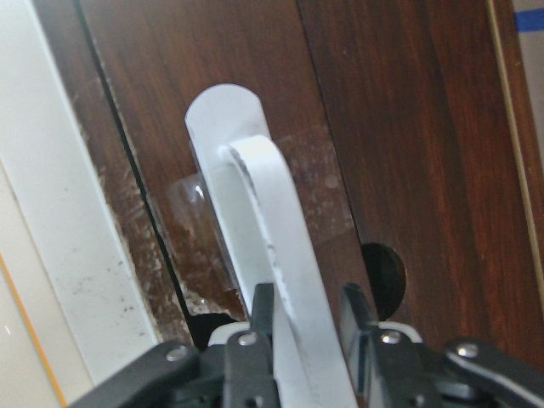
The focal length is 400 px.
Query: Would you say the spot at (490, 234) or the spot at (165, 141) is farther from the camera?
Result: The spot at (490, 234)
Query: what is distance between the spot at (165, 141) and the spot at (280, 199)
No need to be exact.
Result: Roughly 5 cm
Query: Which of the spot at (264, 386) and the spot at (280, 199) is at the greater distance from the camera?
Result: The spot at (280, 199)
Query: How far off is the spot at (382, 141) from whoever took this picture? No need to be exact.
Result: Roughly 18 cm
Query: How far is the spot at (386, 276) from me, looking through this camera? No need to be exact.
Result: Roughly 18 cm
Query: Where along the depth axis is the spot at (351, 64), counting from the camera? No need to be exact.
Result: Roughly 17 cm
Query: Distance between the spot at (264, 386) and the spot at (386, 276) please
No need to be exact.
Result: Roughly 12 cm
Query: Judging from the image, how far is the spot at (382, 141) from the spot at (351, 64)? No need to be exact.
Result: Roughly 4 cm
